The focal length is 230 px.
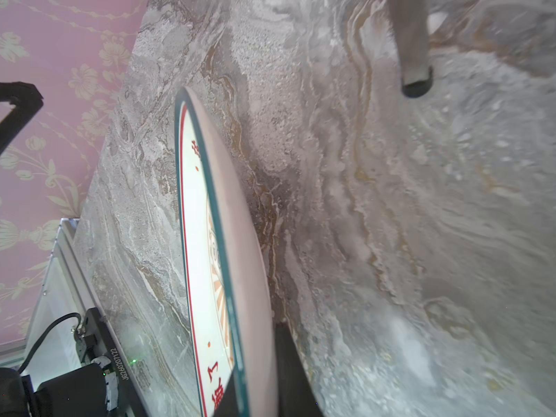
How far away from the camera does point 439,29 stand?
0.141 m

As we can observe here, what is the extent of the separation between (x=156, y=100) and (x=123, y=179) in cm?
11.4

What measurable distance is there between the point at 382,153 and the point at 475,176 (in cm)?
4.8

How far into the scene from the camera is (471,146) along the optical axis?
130 mm

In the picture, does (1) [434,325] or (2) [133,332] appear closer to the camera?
(1) [434,325]

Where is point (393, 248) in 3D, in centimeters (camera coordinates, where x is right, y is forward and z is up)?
(6.8, 14.5, -2.2)

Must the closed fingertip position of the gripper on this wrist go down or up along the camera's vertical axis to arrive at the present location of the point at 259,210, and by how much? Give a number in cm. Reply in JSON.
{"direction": "up", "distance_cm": 4.7}

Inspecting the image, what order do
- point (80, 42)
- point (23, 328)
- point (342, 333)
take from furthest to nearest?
point (23, 328)
point (80, 42)
point (342, 333)

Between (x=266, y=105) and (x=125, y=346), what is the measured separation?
312 millimetres

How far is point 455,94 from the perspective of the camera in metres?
0.135

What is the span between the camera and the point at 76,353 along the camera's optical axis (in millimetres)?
346

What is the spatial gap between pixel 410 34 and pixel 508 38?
65 millimetres

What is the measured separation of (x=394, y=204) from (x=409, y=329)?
0.219 ft

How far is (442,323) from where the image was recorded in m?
0.130

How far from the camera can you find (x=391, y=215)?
147mm

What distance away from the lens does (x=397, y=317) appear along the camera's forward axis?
5.55 inches

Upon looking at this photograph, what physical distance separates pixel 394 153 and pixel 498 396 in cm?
12.3

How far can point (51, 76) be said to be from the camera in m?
0.338

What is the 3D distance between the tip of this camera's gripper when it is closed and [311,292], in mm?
79

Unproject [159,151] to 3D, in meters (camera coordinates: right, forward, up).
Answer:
(-0.146, 0.278, 0.065)

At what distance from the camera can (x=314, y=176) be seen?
0.174 metres

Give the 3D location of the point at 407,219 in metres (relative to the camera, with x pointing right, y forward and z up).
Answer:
(0.076, 0.142, -0.006)

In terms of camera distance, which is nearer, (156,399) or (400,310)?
(400,310)

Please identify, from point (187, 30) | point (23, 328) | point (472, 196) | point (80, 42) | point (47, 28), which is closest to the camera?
point (472, 196)

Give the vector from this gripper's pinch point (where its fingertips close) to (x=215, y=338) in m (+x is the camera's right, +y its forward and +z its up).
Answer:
(-0.037, 0.065, -0.035)

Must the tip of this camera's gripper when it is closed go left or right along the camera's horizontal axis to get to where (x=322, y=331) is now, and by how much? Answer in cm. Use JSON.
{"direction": "right", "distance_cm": 3.6}

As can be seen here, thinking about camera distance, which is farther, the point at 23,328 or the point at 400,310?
the point at 23,328
